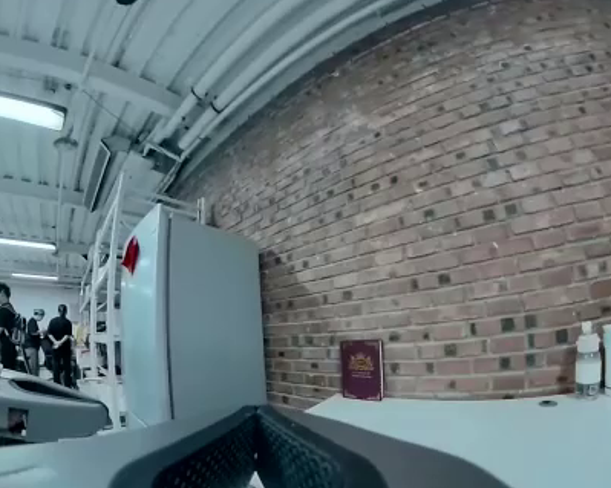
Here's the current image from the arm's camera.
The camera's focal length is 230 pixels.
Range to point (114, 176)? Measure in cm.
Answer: roughly 192.9 centimetres
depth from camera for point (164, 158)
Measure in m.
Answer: roughly 1.815 metres
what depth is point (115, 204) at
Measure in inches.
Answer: roughly 44.4 inches
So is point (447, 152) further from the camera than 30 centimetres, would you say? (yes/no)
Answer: yes
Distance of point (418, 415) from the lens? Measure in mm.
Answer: roughly 544 millimetres
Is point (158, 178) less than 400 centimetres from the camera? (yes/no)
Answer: yes
